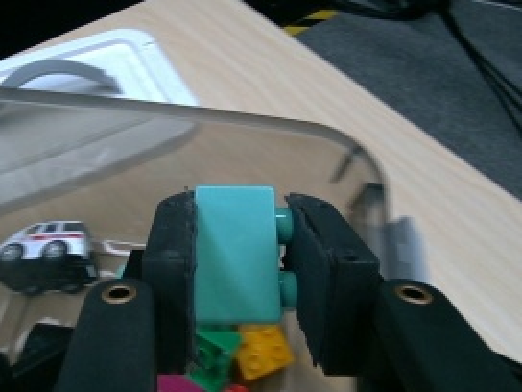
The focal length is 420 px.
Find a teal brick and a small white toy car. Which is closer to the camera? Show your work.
Teal brick: at (235, 252), depth ≈ 9.5 cm
Small white toy car: at (41, 246), depth ≈ 26.1 cm
Depths: 9.5 < 26.1
Closer to the camera: teal brick
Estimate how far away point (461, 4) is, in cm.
158.9
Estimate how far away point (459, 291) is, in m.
0.300
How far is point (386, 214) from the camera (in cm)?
18.4
